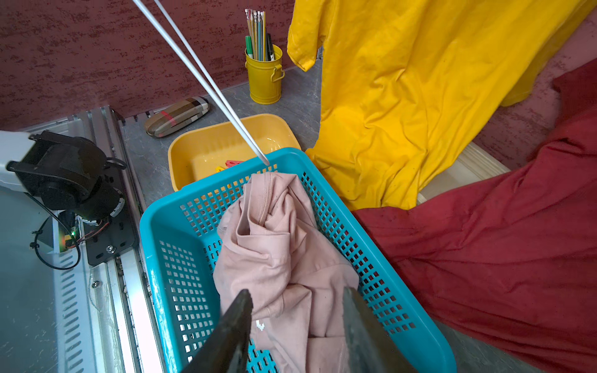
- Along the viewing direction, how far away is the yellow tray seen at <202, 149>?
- It's about 467 millimetres away.
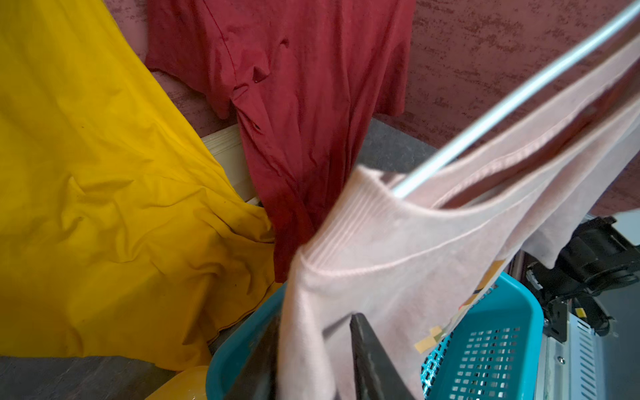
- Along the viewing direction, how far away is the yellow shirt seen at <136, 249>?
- It's about 327 millimetres away.
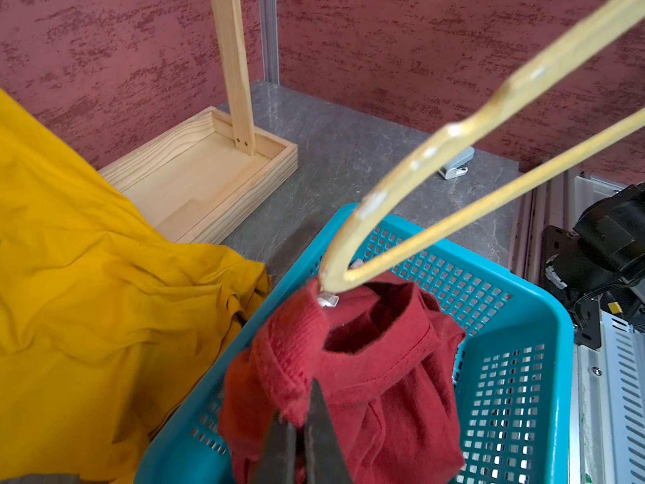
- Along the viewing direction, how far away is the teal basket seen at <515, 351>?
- It's about 298 millimetres away.
